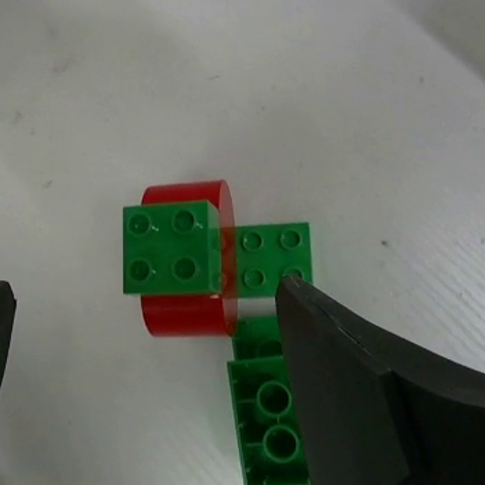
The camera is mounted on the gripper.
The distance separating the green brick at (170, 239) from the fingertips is 4.1 cm.
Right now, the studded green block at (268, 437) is 9.3 cm from the gripper tips.
